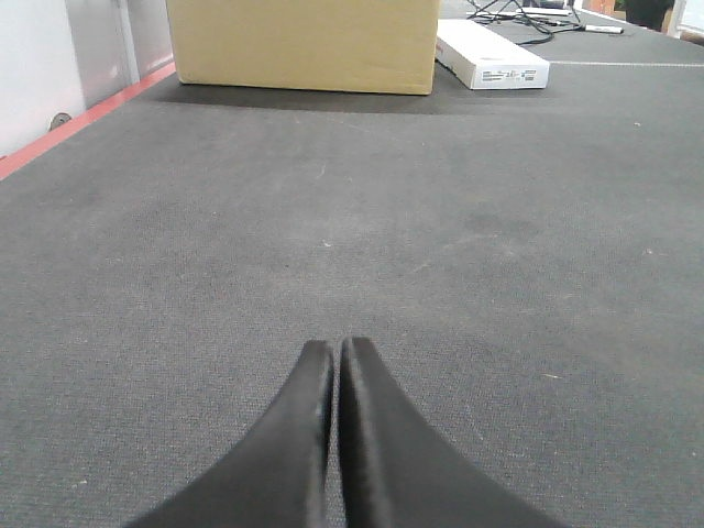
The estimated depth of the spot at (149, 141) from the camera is seventy-three centimetres.
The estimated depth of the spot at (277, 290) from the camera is forty-two centimetres.
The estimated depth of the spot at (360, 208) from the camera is fifty-five centimetres.
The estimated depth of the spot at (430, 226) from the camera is fifty-two centimetres.
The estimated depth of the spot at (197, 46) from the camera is ninety-five centimetres.
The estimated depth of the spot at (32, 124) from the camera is seventy-nine centimetres.
